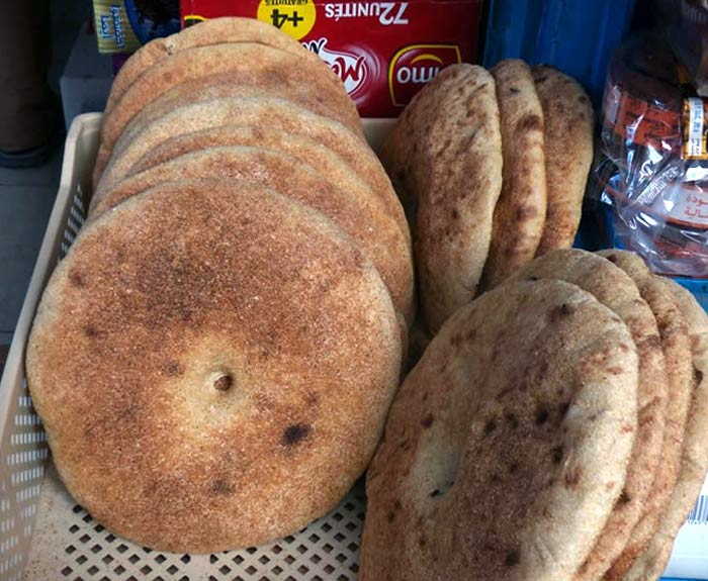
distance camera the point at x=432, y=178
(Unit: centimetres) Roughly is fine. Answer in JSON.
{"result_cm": 84}
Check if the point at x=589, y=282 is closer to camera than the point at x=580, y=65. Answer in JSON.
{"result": true}
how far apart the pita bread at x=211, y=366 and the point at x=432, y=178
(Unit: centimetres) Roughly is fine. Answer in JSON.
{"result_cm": 20}
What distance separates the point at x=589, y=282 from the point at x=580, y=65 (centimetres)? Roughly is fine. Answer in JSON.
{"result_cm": 22}
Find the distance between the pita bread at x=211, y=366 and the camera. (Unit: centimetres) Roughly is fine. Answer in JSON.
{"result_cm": 75}
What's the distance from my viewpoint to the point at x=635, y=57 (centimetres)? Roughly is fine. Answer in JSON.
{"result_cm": 80}
